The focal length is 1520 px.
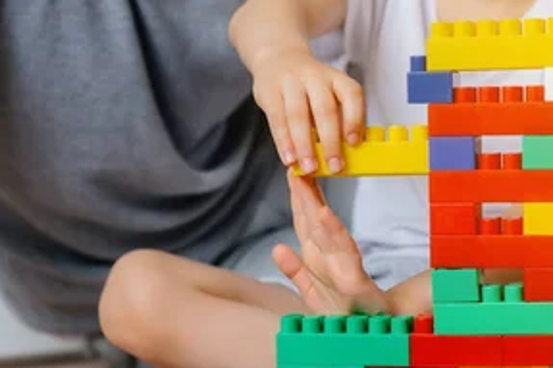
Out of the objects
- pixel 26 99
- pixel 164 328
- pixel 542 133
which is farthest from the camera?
pixel 26 99

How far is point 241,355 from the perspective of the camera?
1224 millimetres

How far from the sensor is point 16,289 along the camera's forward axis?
1764mm

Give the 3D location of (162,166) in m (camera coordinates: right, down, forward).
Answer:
(-0.12, -0.02, 1.60)

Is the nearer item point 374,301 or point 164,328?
point 374,301

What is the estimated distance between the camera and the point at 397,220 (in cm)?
143

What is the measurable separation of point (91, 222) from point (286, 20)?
0.51 meters

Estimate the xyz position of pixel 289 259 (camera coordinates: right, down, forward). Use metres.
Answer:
(0.01, 0.05, 1.08)

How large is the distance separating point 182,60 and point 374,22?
9.2 inches

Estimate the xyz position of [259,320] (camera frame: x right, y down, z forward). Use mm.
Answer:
(-14, 111, 1223)

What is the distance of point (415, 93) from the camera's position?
91 cm

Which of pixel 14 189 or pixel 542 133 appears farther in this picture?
pixel 14 189

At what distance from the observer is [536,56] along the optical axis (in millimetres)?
903

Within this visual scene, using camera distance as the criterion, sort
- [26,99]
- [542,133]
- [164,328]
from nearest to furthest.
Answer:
[542,133] → [164,328] → [26,99]

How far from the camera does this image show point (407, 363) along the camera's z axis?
92 centimetres

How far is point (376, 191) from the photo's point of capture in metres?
1.46

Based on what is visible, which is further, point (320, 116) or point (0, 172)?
point (0, 172)

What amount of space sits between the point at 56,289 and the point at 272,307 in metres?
0.51

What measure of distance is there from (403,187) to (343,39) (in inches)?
6.0

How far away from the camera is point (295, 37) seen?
119 cm

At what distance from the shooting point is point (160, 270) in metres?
1.26

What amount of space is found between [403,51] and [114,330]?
1.28 feet

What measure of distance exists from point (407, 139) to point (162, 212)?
762mm
